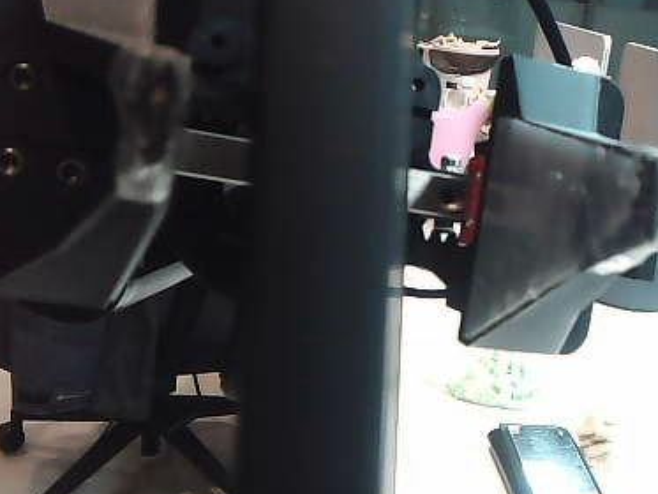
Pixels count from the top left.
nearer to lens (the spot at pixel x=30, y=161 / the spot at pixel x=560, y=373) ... the spot at pixel x=30, y=161
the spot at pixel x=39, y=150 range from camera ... 13 cm
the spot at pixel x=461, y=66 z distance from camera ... 234 cm
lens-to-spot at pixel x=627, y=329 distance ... 111 cm
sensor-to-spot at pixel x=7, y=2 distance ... 13 cm
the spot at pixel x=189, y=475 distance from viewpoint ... 204 cm
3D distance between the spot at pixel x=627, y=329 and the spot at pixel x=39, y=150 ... 109 cm
